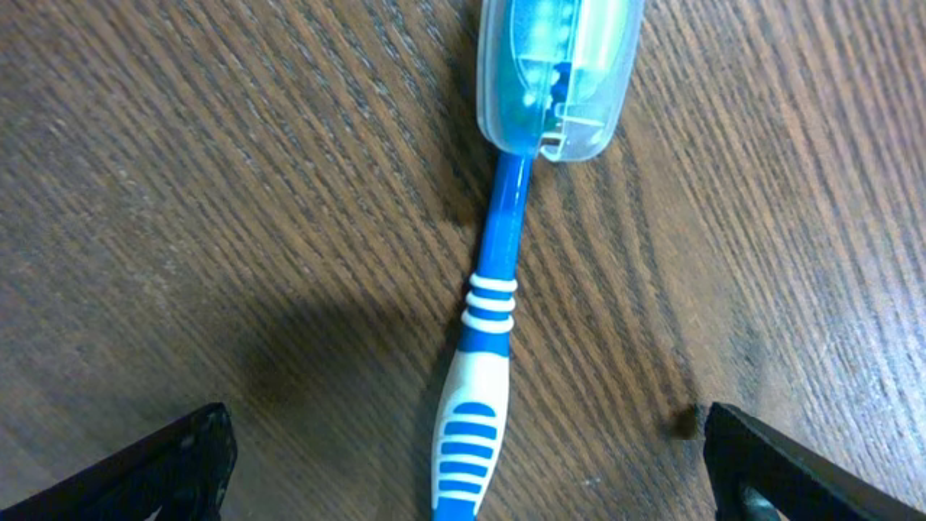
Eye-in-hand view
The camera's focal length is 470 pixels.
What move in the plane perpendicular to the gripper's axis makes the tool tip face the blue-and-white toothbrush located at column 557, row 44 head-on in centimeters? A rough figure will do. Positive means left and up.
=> (-1, 7)
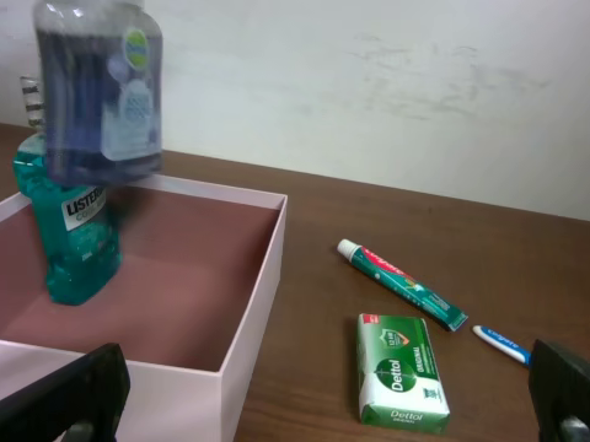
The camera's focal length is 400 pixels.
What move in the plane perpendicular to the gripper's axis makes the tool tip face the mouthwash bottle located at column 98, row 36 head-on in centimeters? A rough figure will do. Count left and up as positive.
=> (12, 7)
